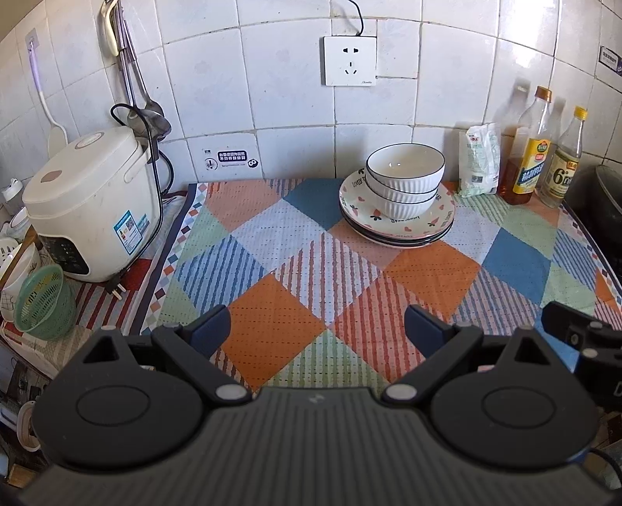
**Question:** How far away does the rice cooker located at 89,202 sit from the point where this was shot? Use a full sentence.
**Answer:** The scene depth at the rice cooker located at 89,202 is 33.8 centimeters.

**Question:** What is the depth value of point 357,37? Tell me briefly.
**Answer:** The distance between the lens and point 357,37 is 39.1 centimeters.

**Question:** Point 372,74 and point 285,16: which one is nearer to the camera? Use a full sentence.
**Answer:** Weighing point 372,74 against point 285,16 for camera distance, the nearer is point 285,16.

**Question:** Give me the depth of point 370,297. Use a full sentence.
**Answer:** The distance between the camera and point 370,297 comes out to 39.6 centimeters.

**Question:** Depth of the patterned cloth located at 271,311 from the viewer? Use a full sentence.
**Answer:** Relative to the camera, the patterned cloth located at 271,311 sits at a depth of 39.2 centimeters.

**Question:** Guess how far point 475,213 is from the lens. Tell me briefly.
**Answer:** Point 475,213 appears at a camera distance of 51.0 centimeters.

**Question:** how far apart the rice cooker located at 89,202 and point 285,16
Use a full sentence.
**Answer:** The real-world distance between the rice cooker located at 89,202 and point 285,16 is approximately 42.5 centimeters.

